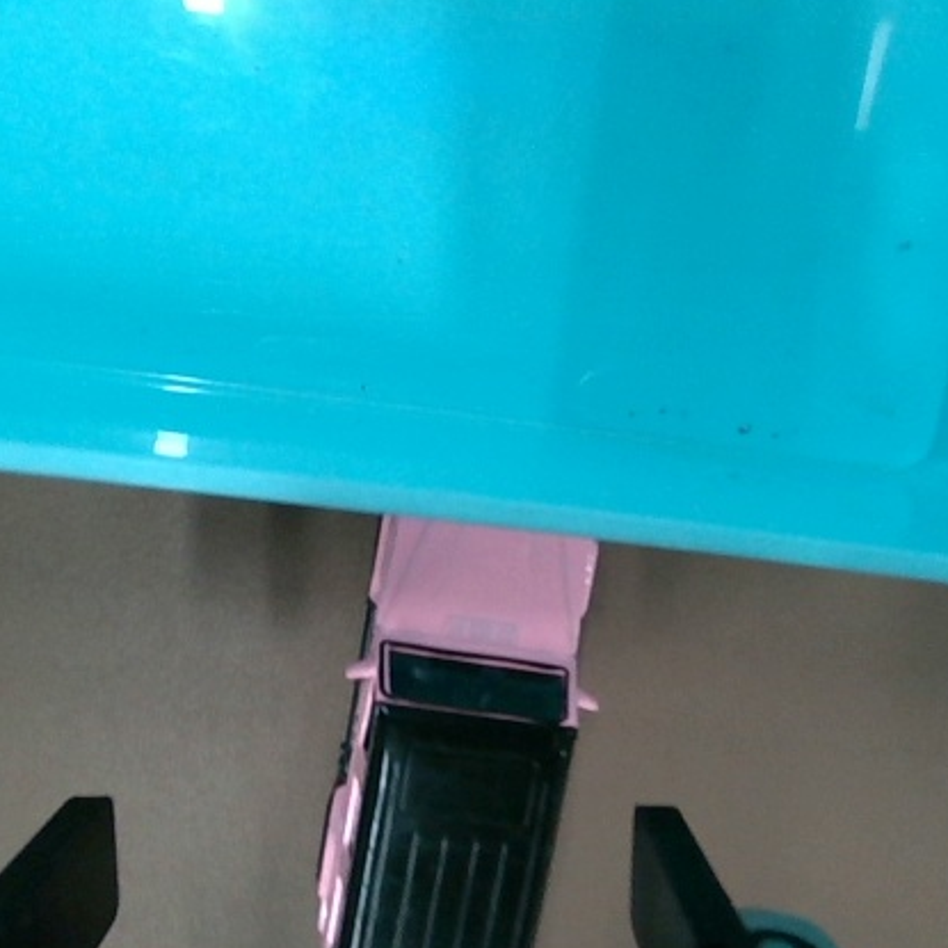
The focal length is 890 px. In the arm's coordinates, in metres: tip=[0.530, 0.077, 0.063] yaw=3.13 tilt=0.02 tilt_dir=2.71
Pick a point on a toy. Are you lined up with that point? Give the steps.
Toy: pixel (458, 839)
Where the gripper would land: (383, 795)
Error right in the picture ≈ 0.015 m
Error up in the picture ≈ -0.010 m
Picture right, in the arm's axes = (cos(yaw), sin(yaw)) = (cos(3.13), sin(3.13)) = (-1.000, 0.012)
Picture up, in the arm's axes = (-sin(yaw), cos(yaw)) = (-0.012, -1.000)
Move = error right × picture right + error up × picture up = 0.015 × (-1.000, 0.012) + (-0.010) × (-0.012, -1.000) = (-0.015, 0.010) m
Goal = tip + move = (0.530, 0.077) + (-0.015, 0.010) = (0.515, 0.087) m
Distance to move = √((-0.015)² + 0.010²) = 0.018 m
Lined up (within 0.02 m)? 0.018 < 0.02, so yes
